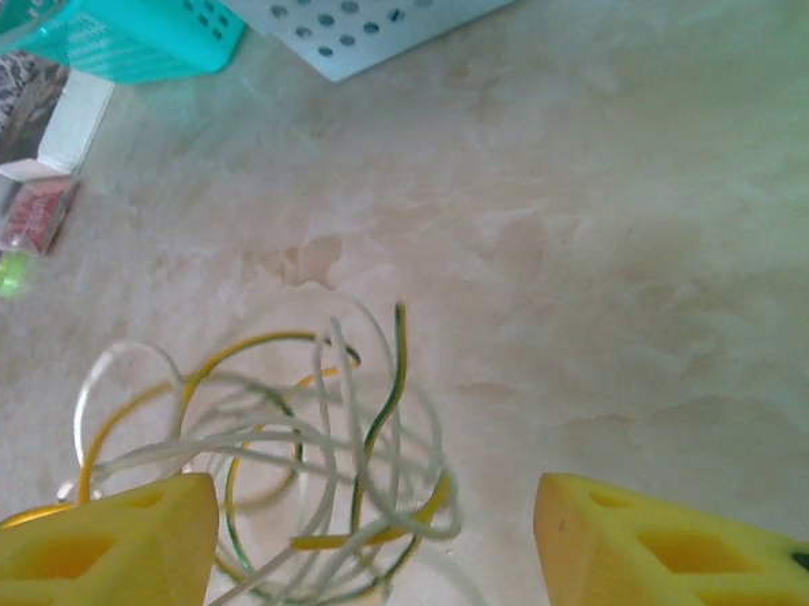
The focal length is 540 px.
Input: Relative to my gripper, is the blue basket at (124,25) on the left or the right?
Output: Left
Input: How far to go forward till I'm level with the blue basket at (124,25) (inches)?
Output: Approximately 11.7 inches
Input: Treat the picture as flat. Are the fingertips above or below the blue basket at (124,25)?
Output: Below
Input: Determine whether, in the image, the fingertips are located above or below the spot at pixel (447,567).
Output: Above
